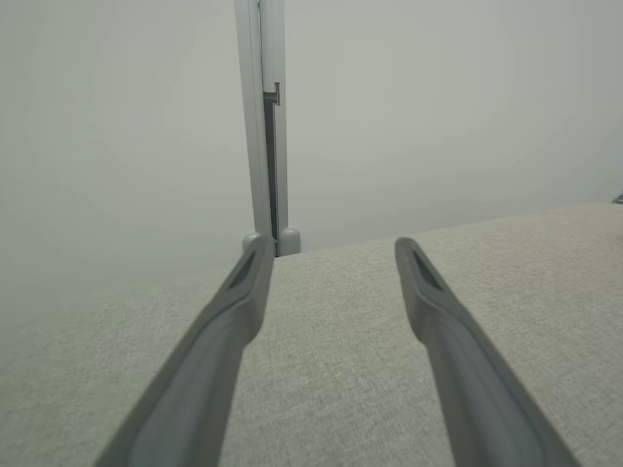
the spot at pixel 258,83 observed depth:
49.4 centimetres.
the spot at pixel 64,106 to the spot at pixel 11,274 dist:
28.5 centimetres.
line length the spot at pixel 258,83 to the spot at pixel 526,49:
52.9 centimetres.
